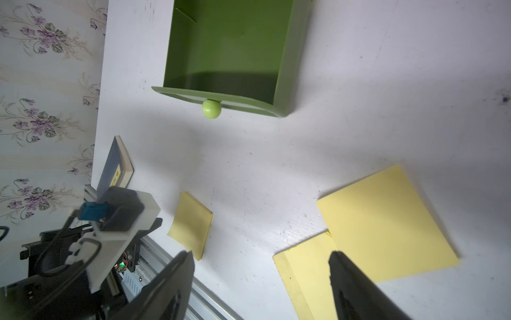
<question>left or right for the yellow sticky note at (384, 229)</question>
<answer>right</answer>
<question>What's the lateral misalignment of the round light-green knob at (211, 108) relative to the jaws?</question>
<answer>5.6 centimeters to the left</answer>
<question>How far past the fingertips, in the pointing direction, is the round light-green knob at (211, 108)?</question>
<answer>15.6 centimeters</answer>
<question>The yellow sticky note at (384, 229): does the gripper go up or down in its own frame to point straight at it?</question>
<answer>down</answer>
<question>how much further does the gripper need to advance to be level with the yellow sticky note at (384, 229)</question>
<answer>5.1 centimeters</answer>
